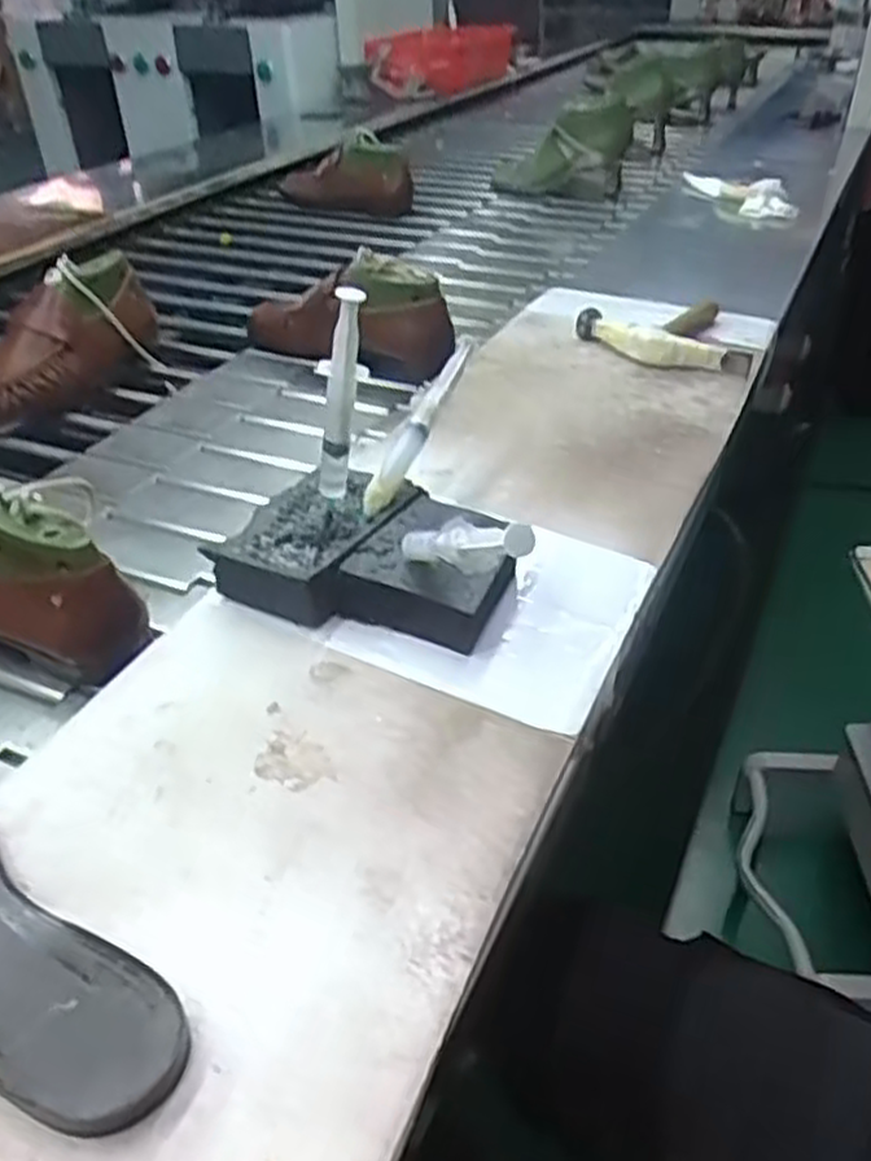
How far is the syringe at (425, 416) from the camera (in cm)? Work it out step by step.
Endpoints: (462, 338), (368, 517)
Real size: about 13.3 cm
Size in the image = sqrt((462 - 368)^2 + (517 - 338)^2) = 202 px
Focal length: about 910 px
Distance = focal length * real size / size in the image = 910 * 13.3 / 202 = 59.9 cm
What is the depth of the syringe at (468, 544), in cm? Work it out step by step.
Endpoints: (401, 539), (533, 550)
Real size: about 6.7 cm
Size in the image = sqrt((533 - 401)^2 + (550 - 539)^2) = 132 px
Distance = focal length * real size / size in the image = 910 * 6.7 / 132 = 46.2 cm
